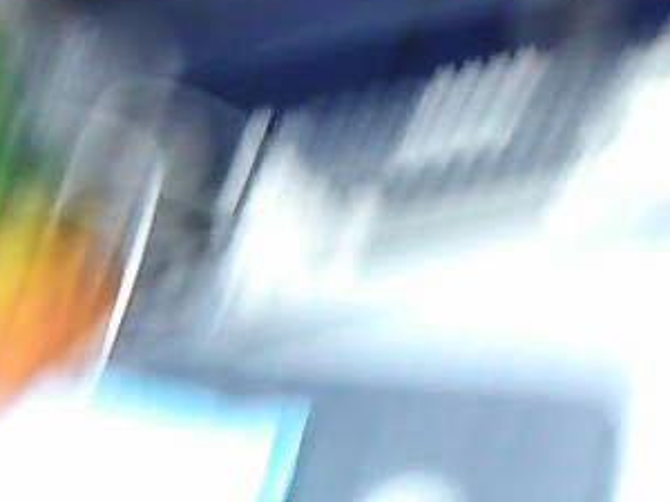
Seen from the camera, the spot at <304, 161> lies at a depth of 68.0 cm.
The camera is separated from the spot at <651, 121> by 64.0 cm.
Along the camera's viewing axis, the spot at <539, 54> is 68.8 cm out.
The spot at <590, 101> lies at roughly 67.6 cm from the camera.
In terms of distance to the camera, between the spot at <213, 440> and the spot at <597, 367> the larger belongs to the spot at <597, 367>.
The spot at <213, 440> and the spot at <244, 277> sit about 17.2 cm from each other.
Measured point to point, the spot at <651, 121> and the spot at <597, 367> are 20.6 cm apart.
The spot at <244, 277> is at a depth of 59.9 cm.
